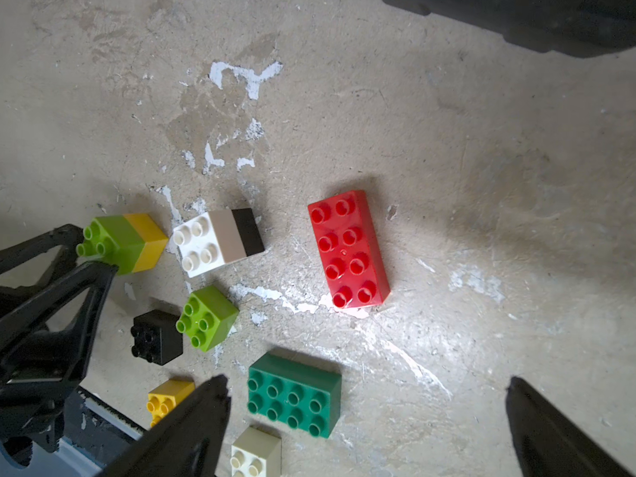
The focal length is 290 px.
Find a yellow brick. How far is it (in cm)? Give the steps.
Pixel: (154, 238)
Opposite edges: (143, 213), (151, 267)
Apparent size = sqrt((151 - 143)**2 + (267 - 213)**2) = 55 px
True size ~ 4.3 cm
Depth = focal length * true size / apparent size = 290 * 4.3 / 55 = 22.7 cm
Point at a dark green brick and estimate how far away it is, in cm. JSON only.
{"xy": [292, 391], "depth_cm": 19.0}
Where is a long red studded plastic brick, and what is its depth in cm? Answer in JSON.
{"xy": [341, 217], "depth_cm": 16.7}
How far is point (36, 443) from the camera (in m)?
0.333
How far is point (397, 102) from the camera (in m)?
0.170
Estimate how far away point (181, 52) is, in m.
0.217
